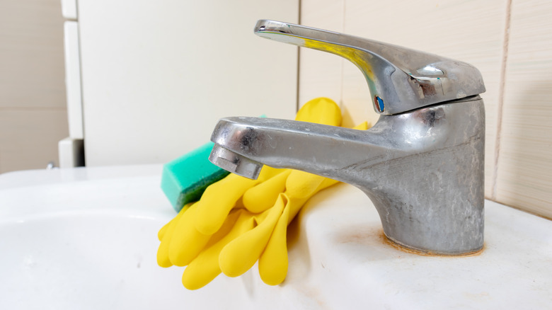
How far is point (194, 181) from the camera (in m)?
0.388
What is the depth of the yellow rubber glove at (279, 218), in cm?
26.5
